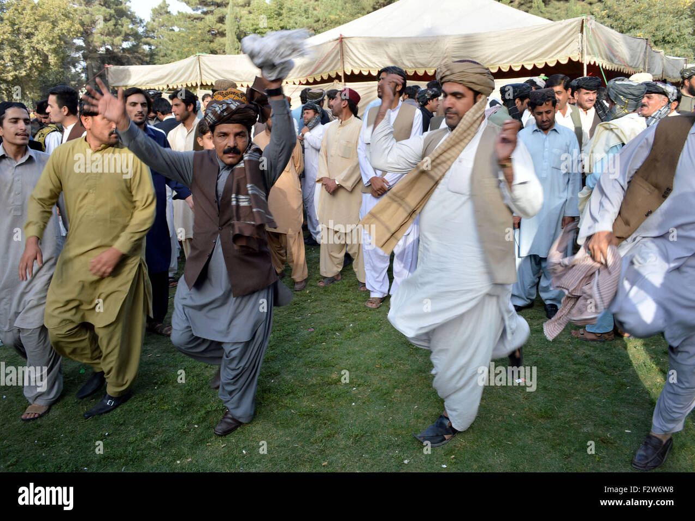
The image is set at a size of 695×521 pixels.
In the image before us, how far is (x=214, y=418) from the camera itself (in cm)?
361

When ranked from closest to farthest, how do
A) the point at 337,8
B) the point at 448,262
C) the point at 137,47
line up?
1. the point at 448,262
2. the point at 337,8
3. the point at 137,47

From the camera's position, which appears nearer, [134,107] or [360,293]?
[134,107]

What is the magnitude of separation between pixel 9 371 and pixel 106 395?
124cm

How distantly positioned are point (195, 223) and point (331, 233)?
3218 millimetres

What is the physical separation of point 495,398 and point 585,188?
2.03 metres

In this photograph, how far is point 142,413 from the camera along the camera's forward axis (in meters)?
3.70

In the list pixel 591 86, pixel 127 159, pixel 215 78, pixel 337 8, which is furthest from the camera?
pixel 337 8

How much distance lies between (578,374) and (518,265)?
1556mm

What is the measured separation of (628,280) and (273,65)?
211 cm

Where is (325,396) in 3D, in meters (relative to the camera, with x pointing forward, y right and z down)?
(3.83, -0.16, 1.01)

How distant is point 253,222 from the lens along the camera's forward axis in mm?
2991

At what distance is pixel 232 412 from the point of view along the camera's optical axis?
3402mm

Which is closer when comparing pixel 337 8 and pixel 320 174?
pixel 320 174

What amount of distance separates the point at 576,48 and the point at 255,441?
8.51 meters

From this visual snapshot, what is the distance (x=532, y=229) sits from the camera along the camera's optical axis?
517 cm

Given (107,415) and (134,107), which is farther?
(134,107)

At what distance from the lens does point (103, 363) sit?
3.69m

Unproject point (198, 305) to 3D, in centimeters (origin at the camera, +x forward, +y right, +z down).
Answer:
(326, -94, 28)

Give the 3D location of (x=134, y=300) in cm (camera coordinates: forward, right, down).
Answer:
(385, -158, 30)

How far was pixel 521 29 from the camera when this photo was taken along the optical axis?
9049mm

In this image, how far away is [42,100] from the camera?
7.43m

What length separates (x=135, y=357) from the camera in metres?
3.84
